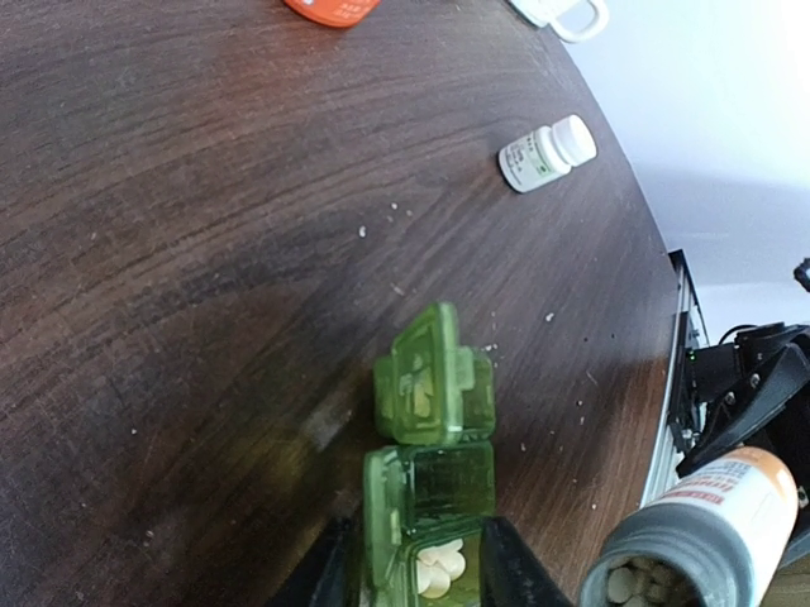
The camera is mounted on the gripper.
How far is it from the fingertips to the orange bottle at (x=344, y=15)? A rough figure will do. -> 200 mm.
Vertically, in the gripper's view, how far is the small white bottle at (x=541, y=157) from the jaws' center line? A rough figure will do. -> Up by 77 mm.
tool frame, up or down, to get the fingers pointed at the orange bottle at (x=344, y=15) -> Up.
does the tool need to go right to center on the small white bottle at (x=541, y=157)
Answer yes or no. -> Yes.
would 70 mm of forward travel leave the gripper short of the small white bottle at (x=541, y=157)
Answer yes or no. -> Yes.
